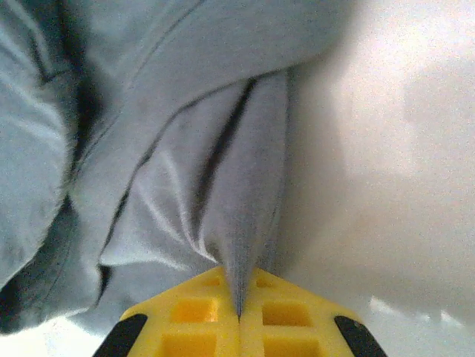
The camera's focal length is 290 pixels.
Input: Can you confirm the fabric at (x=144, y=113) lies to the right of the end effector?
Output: no
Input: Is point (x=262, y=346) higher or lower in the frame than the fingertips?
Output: lower
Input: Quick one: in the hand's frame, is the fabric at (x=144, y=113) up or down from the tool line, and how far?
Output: up by 4.5 cm
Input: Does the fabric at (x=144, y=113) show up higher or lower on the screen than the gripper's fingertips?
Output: higher
